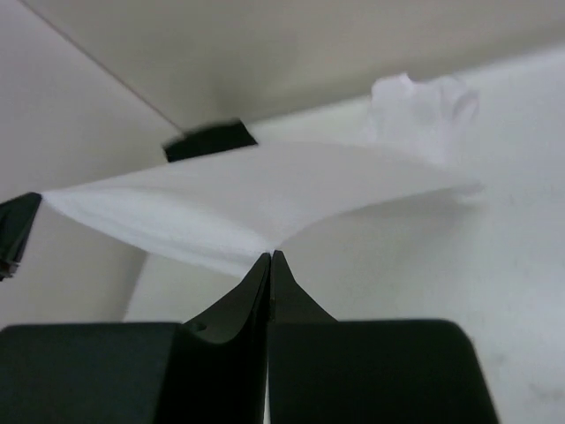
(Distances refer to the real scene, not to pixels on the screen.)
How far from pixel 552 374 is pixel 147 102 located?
0.978m

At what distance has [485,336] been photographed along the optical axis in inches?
16.26

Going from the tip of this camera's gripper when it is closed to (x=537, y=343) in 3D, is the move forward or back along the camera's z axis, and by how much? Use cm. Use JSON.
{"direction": "forward", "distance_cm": 23.4}

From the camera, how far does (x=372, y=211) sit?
0.579 m

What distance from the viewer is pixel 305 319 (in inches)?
3.14

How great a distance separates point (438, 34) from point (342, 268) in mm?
402

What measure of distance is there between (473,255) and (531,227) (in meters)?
0.076

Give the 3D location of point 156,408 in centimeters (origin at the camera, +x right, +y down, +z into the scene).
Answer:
(-1.1, 1.7, 3.0)

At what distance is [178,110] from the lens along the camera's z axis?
92.2 cm

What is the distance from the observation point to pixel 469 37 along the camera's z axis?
0.536 metres

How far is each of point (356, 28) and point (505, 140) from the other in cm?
29.4

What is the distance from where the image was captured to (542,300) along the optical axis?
0.398m

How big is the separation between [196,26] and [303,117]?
28.8cm

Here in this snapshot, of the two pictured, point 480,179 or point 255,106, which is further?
point 255,106

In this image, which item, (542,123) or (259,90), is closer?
(542,123)

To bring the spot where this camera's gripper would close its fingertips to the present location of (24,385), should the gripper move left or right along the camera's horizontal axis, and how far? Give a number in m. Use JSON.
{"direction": "left", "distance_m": 0.018}

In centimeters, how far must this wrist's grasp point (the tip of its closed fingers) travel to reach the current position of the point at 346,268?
42.9

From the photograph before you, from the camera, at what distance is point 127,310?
87.3cm

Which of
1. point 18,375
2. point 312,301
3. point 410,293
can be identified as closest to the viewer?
point 18,375

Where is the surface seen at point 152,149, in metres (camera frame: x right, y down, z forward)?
(-0.366, -0.182, 0.961)

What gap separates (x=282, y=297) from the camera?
0.096 m

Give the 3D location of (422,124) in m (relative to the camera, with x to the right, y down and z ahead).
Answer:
(0.232, -0.151, 0.579)

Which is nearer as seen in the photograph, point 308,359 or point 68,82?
point 308,359

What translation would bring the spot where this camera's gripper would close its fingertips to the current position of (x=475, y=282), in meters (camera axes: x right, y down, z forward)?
(0.253, 0.068, 0.297)

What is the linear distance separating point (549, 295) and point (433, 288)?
12.8cm

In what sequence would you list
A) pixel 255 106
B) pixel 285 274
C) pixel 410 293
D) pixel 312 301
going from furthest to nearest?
pixel 255 106 → pixel 410 293 → pixel 285 274 → pixel 312 301

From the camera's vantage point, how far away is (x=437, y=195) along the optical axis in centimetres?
52.7
